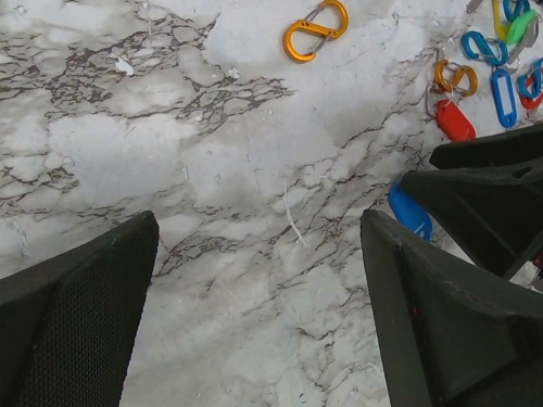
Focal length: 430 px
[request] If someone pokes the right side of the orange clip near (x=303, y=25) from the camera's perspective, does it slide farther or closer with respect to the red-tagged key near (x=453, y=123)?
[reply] farther
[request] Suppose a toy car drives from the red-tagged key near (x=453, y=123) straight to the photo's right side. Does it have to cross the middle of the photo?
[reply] no
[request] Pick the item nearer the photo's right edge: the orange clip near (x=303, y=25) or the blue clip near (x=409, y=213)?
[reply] the blue clip
